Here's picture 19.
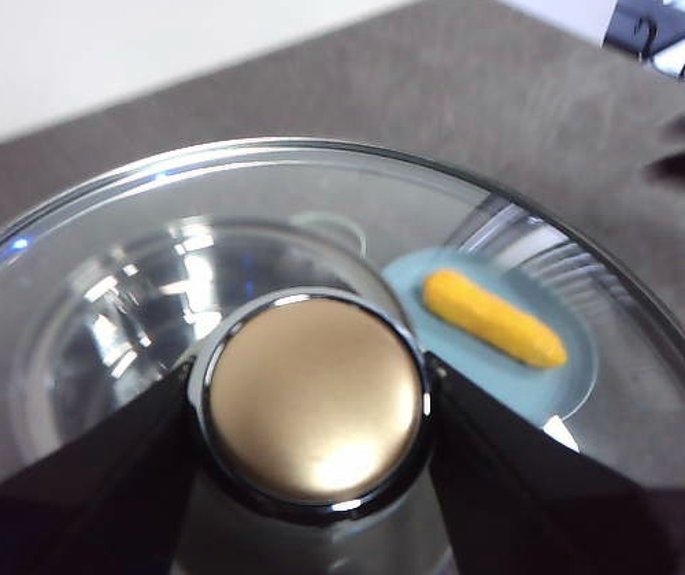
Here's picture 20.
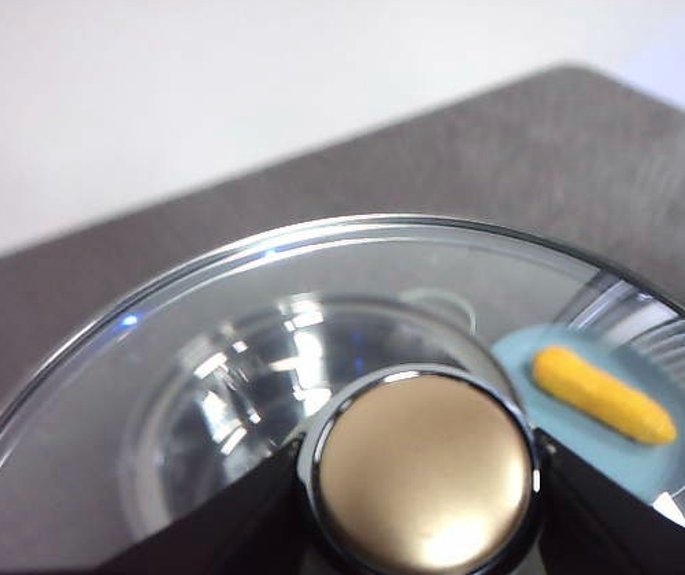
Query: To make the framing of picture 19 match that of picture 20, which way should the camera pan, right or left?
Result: left
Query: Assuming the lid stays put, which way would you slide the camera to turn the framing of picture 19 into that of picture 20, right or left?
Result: left
